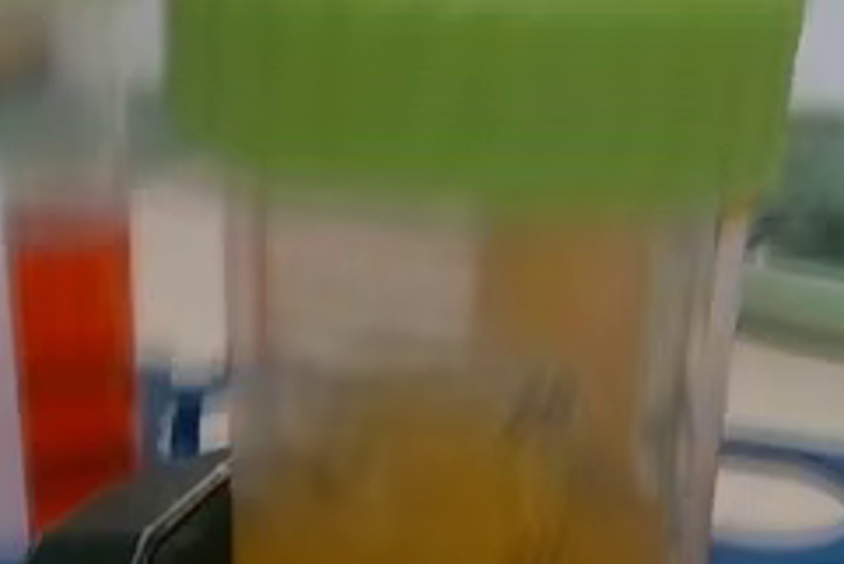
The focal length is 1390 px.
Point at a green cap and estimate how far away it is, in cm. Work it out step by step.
Position in the image: (425, 61)
Opposite edges: (167, 36), (784, 95)
Span in pixels = sqrt((784 - 167)^2 + (95 - 36)^2) = 620 px
Physical span ≈ 3.2 cm
Depth = focal length * physical span / span in pixels = 1390 * 3.2 / 620 = 7.2 cm
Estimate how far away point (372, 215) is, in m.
0.070
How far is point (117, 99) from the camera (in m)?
0.155
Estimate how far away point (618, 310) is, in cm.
7.2
